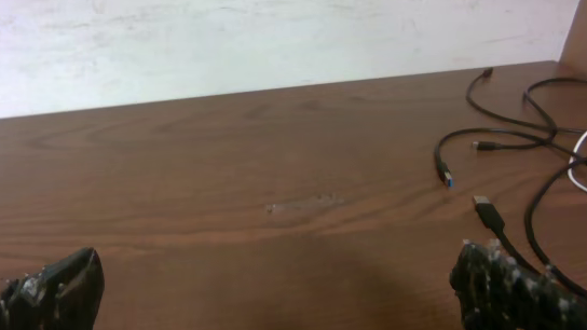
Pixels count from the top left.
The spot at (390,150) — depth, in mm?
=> It's roughly 436 mm from the lens.
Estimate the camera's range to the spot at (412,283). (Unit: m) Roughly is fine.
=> Depth: 0.28 m.
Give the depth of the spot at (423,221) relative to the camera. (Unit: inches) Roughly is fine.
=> It's roughly 13 in from the lens.
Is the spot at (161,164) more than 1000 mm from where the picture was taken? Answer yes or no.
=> no
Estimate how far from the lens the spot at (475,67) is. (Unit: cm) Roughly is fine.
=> Somewhere near 63 cm.
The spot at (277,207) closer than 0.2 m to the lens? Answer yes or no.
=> no
